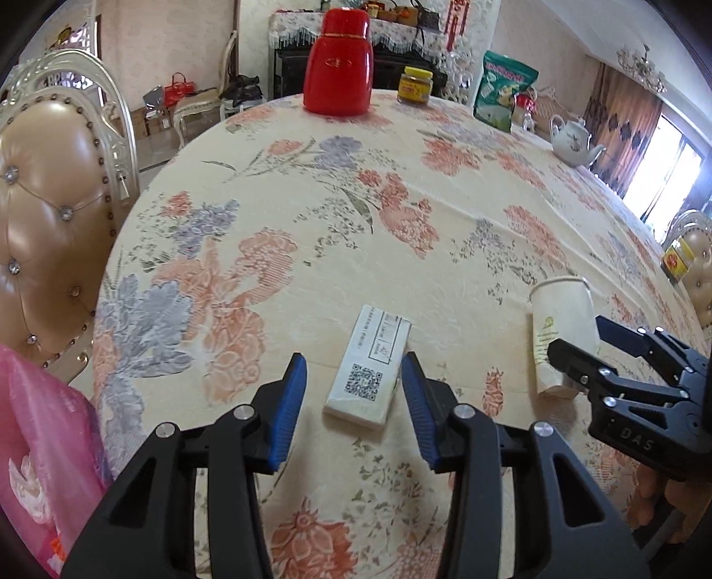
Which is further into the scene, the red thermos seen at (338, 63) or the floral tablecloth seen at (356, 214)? red thermos
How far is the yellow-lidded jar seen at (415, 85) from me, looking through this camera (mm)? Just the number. 548
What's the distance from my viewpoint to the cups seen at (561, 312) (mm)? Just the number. 152
